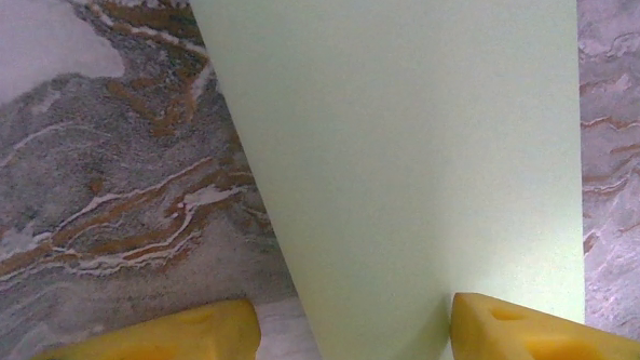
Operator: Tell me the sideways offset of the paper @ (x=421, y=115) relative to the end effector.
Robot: Right by 1.6 centimeters.
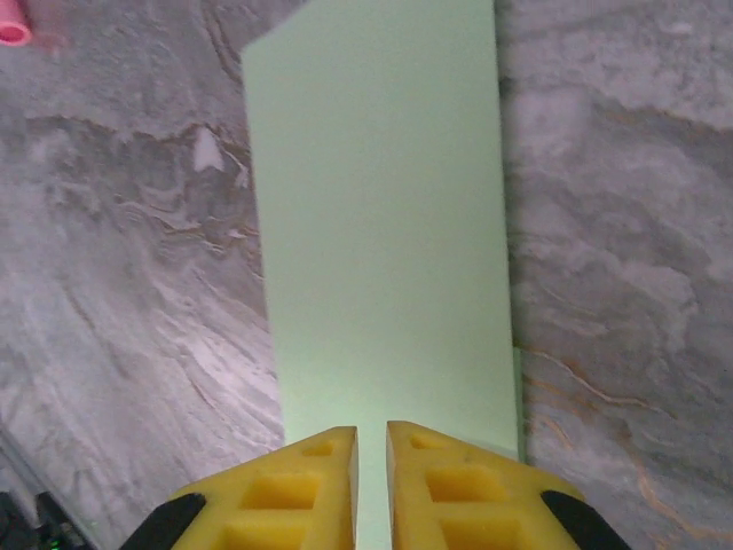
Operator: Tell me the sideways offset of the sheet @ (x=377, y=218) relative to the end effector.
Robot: Right by 0.2 centimeters.
